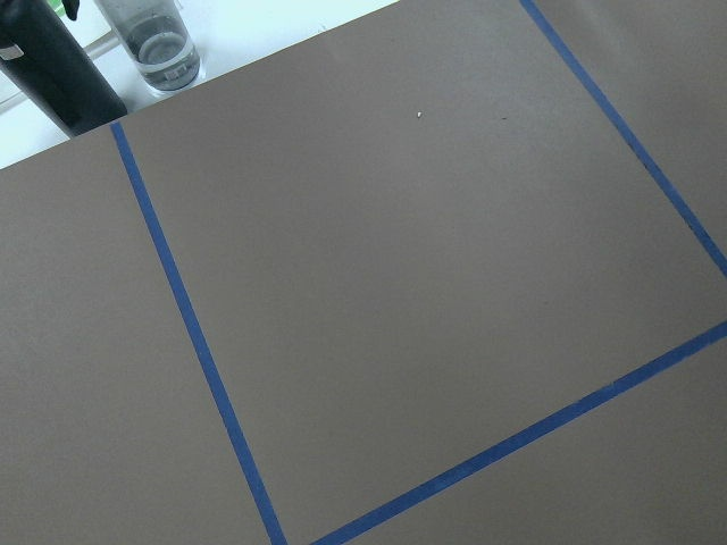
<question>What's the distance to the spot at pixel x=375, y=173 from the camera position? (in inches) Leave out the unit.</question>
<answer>17.9</answer>
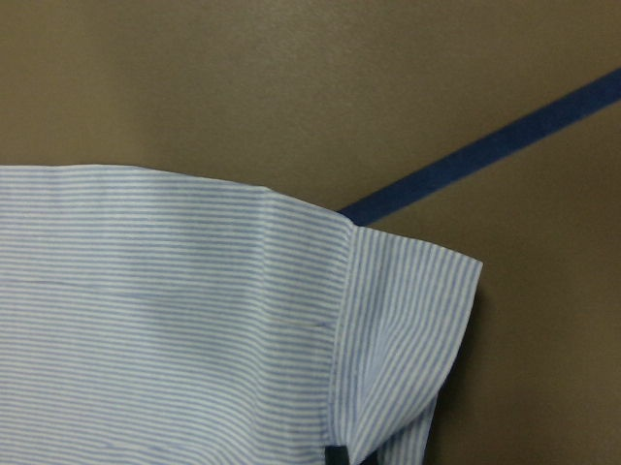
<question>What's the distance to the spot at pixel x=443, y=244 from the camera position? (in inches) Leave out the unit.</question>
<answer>6.6</answer>
